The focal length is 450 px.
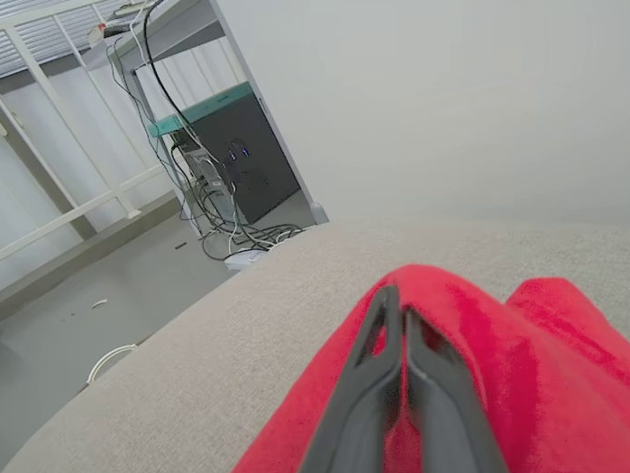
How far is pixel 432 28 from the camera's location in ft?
1.949

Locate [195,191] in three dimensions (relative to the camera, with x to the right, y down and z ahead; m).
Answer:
(-0.379, -0.147, 1.532)

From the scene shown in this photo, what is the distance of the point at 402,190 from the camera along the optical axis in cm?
81.3

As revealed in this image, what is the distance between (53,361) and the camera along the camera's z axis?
1345 millimetres

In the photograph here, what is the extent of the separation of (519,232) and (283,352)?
0.764 ft

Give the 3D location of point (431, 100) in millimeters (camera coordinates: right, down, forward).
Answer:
(177, -209, 660)

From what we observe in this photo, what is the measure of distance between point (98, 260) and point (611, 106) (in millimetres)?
1852

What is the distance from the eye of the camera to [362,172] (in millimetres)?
843

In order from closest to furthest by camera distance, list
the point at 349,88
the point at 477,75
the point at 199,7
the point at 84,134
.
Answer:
the point at 477,75 < the point at 349,88 < the point at 199,7 < the point at 84,134

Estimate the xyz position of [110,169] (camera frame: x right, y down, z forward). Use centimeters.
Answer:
(-76.7, -25.9, 184.8)

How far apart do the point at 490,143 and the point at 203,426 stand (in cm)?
52.4

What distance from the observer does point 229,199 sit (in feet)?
4.792

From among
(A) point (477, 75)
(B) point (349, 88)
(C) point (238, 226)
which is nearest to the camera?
(A) point (477, 75)

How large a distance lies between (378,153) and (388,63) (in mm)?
172

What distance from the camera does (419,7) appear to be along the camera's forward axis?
58.9 centimetres

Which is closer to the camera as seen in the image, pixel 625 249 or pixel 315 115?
pixel 625 249

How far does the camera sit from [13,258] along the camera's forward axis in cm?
178.1

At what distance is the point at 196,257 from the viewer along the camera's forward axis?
1527 millimetres

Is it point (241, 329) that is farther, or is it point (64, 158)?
point (64, 158)

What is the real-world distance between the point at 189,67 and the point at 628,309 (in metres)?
1.829

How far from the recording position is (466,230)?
433 mm

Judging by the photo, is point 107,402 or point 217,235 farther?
point 217,235

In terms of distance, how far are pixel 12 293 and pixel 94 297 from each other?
1.223ft
